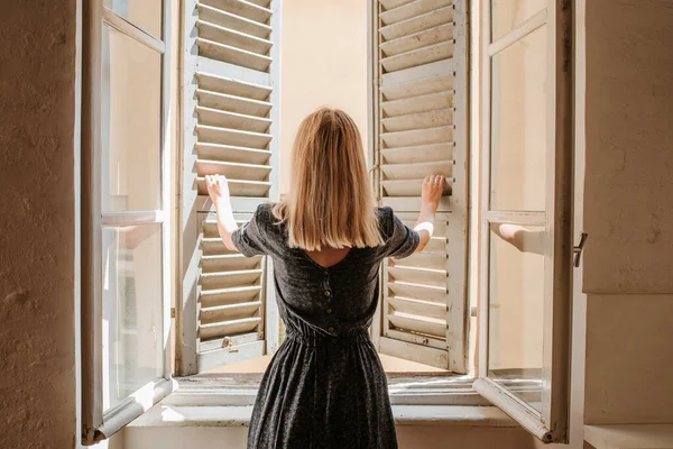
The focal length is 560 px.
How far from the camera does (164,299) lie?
1.71m

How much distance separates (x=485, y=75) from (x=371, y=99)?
486 millimetres

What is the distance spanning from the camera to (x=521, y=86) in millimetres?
1582

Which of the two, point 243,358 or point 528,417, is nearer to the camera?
point 528,417

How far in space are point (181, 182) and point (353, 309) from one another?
2.74 feet

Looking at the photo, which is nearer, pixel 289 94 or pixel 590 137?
pixel 590 137

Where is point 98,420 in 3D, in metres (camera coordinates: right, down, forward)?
(-0.59, 0.49, 1.38)

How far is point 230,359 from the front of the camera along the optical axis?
2023 millimetres

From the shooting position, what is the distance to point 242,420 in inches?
67.2

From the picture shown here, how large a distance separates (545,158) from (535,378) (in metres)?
0.58

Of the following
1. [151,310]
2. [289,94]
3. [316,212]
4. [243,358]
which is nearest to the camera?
[316,212]

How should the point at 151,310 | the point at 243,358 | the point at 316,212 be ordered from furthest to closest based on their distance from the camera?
the point at 243,358 → the point at 151,310 → the point at 316,212

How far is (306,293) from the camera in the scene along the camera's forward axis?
1365 millimetres

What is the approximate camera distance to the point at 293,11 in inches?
200

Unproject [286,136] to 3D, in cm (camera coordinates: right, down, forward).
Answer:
(-45, -80, 504)

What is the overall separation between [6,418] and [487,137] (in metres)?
1.51

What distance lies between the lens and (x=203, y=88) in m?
1.93

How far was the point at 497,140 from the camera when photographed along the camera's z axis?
1.68 meters

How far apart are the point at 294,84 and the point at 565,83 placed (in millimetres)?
3996

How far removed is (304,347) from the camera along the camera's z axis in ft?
4.64

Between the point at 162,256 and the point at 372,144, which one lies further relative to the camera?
the point at 372,144

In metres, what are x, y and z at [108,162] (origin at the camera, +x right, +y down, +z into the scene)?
(-0.61, -0.17, 1.48)

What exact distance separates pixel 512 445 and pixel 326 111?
3.89 feet
